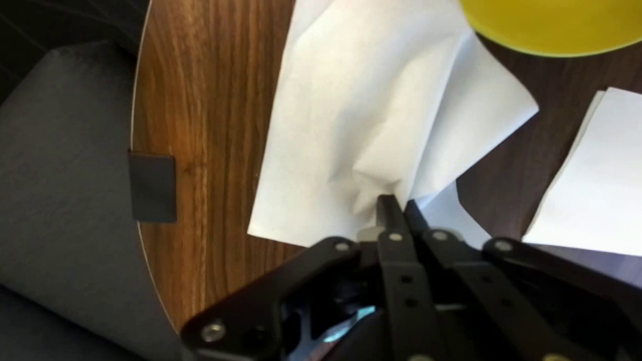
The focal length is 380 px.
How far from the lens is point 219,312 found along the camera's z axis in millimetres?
91

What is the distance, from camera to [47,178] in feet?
2.985

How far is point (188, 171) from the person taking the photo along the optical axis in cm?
24.5

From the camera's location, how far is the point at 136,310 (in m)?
1.116

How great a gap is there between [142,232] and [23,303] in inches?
42.58

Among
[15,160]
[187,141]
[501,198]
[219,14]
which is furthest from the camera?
[15,160]

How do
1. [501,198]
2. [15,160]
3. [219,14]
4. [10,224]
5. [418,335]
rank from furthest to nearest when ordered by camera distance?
[10,224], [15,160], [501,198], [219,14], [418,335]

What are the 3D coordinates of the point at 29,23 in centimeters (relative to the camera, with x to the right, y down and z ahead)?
(-85.2, -46.0, 112.8)

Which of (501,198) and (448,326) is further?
(501,198)

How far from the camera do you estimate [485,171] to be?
0.881 ft

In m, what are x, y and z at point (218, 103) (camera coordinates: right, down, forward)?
(-0.060, -0.045, 0.226)

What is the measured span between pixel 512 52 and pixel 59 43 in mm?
1336

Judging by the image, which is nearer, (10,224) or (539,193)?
(539,193)

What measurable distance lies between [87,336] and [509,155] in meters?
1.268

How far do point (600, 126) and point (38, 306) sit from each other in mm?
1329

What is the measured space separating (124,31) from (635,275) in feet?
4.260

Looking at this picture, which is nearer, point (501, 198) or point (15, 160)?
point (501, 198)

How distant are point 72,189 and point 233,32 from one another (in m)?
0.910

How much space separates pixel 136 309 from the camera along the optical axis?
1.114 meters

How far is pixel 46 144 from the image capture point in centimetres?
87.9

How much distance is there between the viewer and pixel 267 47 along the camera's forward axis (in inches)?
8.40

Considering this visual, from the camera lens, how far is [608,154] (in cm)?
27.0

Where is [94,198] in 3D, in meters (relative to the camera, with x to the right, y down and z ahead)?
(-0.554, 0.045, 0.940)
